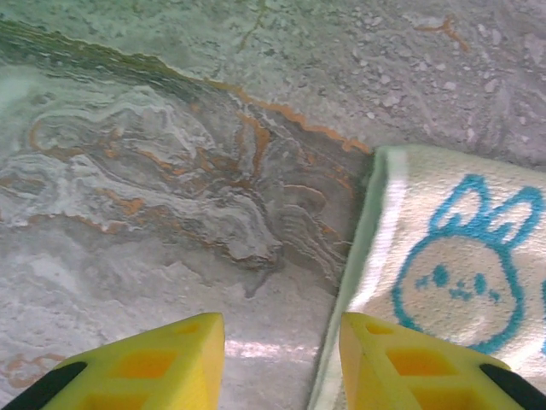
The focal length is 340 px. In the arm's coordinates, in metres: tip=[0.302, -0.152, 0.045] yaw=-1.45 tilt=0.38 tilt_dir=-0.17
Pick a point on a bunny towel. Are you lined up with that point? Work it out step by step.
Bunny towel: pixel (446, 262)
Spot straight below the gripper: (272, 294)
Error right in the picture: about 0.067 m
Error up in the picture: about 0.011 m
Picture right, in the arm's axes = (cos(yaw), sin(yaw)) = (cos(-1.45), sin(-1.45)) = (0.121, -0.993)
Picture up, in the arm's axes = (-sin(yaw), cos(yaw)) = (0.993, 0.121)
Move = error right * picture right + error up * picture up = 0.067 * (0.121, -0.993) + 0.011 * (0.993, 0.121) = (0.019, -0.065) m
New position = tip + move = (0.302, -0.152) + (0.019, -0.065) = (0.321, -0.217) m
Length of the move = sqrt(0.019^2 + (-0.065)^2) = 0.068 m
Lined up (within 0.02 m)? 0.068 >= 0.02, so no
